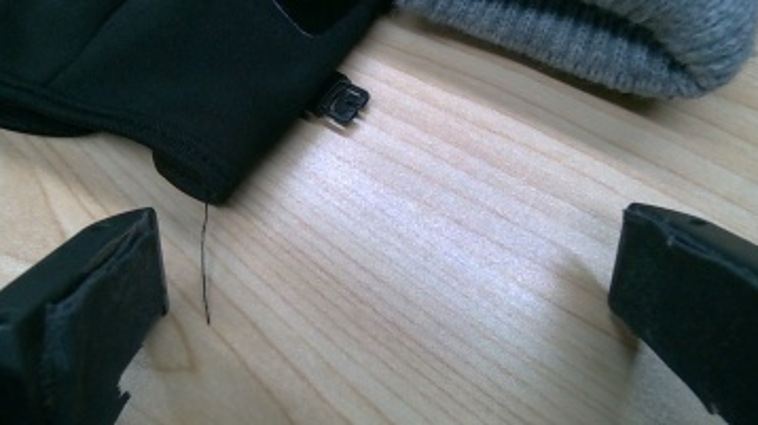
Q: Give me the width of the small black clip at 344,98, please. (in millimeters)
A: approximately 10 millimeters
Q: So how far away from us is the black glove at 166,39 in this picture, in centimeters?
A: approximately 10.8 centimeters
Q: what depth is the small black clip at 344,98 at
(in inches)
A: approximately 4.6 inches
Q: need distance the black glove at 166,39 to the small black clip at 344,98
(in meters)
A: approximately 0.045 meters
